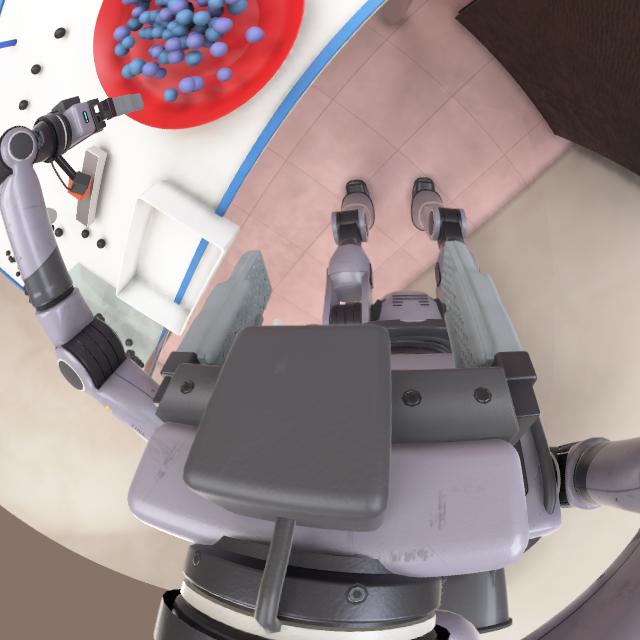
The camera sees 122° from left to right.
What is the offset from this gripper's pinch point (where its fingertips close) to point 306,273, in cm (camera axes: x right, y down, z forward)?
(-8.9, -22.0, 143.4)

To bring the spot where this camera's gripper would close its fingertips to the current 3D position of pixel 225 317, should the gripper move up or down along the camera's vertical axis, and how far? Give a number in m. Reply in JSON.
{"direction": "down", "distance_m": 0.027}

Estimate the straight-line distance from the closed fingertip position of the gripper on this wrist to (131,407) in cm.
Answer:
32.9

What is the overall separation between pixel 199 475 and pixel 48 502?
8.578 ft

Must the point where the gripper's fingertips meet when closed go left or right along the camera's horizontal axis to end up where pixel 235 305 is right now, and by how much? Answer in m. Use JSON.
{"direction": "left", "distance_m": 0.053}

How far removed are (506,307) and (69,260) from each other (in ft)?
4.938

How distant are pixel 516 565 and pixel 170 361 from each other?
2.676 feet

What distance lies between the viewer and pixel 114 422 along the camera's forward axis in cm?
192.5

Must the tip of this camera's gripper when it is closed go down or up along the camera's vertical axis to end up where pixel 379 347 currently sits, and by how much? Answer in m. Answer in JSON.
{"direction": "down", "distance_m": 0.033}

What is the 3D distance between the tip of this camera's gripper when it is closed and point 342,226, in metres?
0.741

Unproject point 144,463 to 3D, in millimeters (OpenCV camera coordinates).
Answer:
(-45, 36, 61)

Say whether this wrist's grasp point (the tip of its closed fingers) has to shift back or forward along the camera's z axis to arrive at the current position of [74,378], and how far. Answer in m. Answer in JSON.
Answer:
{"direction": "forward", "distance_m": 0.129}

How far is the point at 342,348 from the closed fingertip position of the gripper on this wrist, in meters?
0.108

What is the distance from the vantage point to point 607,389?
0.467m

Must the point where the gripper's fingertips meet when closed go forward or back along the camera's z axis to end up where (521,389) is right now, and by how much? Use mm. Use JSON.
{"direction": "back", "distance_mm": 83}

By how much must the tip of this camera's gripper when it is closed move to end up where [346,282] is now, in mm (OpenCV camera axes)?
(49, -66, 591)

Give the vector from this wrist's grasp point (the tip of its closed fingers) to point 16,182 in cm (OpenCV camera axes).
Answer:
(-35.3, -12.4, 2.7)

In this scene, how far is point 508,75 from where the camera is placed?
0.738 metres

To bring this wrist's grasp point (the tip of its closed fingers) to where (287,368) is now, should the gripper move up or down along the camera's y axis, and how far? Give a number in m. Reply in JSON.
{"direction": "down", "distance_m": 0.037}

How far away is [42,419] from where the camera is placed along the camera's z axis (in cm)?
151.5
